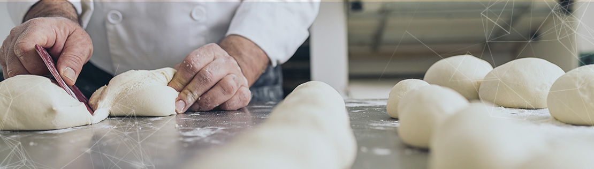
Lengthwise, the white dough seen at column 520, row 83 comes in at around 4 inches.
